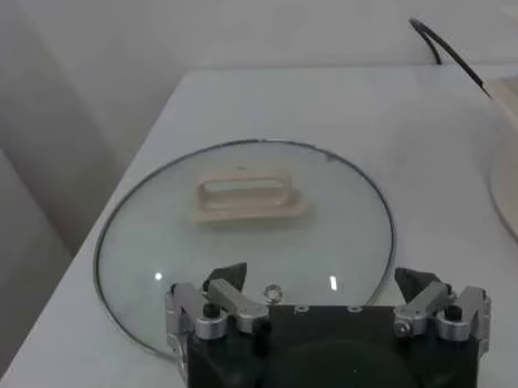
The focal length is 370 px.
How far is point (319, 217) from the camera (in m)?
0.36
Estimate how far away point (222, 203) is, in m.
0.33
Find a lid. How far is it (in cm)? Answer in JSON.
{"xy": [269, 204], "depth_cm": 33.3}
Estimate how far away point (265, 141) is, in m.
0.46
